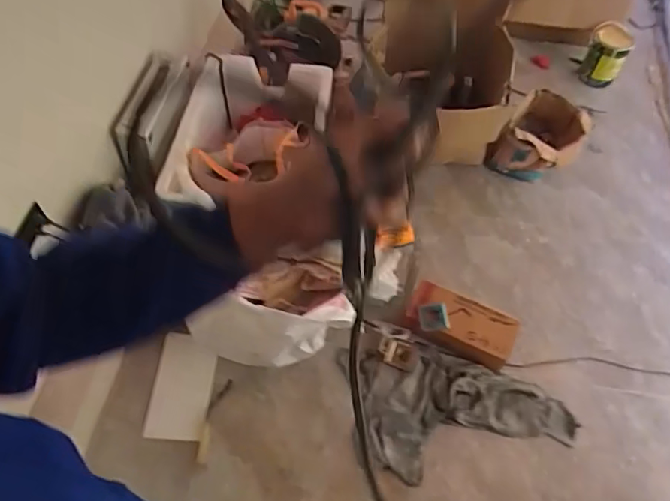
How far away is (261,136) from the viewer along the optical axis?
6.115 ft

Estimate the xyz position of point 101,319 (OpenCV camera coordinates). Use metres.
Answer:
(-0.183, 0.054, 0.407)

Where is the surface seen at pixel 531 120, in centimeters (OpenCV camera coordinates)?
(85.1, -56.5, 224.8)

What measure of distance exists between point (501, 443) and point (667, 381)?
616 millimetres

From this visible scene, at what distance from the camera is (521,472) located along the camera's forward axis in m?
1.524

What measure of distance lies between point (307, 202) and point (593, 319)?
1.765 meters

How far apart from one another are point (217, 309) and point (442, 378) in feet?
2.572

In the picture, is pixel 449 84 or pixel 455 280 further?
pixel 449 84

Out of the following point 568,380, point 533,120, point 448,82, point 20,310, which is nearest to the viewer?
point 20,310

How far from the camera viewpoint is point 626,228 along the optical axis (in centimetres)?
197.9

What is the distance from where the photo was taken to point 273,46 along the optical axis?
8.476 ft

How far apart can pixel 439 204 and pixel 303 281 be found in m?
0.818

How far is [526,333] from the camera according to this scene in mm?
1731

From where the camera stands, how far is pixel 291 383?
1613 millimetres

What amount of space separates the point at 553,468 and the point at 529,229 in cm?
92.6

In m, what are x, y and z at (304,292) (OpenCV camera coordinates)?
(-0.085, 0.116, 1.448)

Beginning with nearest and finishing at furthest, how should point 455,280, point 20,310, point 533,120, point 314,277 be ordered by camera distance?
point 20,310, point 314,277, point 455,280, point 533,120

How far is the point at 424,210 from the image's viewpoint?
207.8 centimetres

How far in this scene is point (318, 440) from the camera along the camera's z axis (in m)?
1.519

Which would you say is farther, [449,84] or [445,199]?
[449,84]

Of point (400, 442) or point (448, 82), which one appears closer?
point (400, 442)

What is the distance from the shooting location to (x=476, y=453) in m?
1.554

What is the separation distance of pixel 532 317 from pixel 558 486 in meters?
0.533
